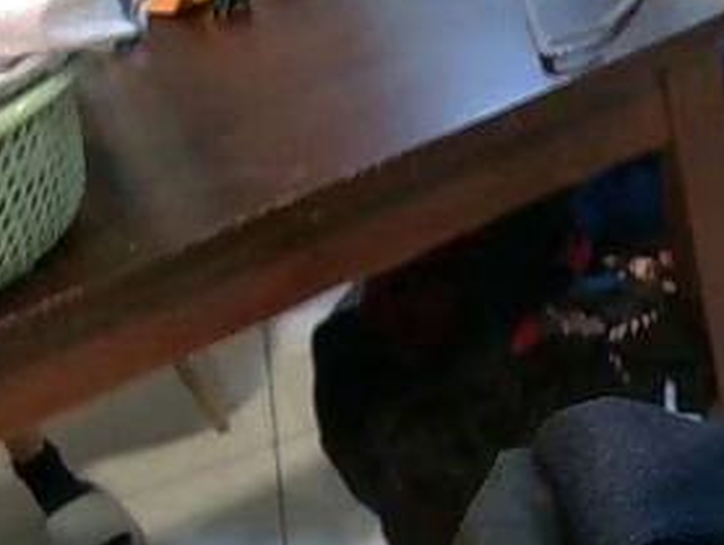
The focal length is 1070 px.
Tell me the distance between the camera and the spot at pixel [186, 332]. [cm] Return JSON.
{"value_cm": 62.1}
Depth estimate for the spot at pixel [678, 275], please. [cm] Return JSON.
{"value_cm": 78.0}
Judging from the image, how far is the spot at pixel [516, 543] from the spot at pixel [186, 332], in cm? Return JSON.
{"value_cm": 55.2}
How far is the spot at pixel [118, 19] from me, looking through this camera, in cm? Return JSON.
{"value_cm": 61.3}
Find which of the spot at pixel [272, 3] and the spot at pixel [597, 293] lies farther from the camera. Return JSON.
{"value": "spot at pixel [272, 3]"}
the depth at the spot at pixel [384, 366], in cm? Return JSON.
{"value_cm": 96.3}
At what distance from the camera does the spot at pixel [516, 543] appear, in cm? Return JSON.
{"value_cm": 8.0}
